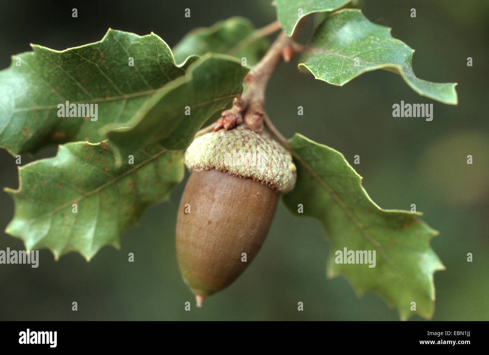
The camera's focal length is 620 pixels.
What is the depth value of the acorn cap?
9.5 centimetres.

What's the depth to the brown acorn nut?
9.5 centimetres.

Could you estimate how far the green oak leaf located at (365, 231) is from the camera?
10.9 centimetres.

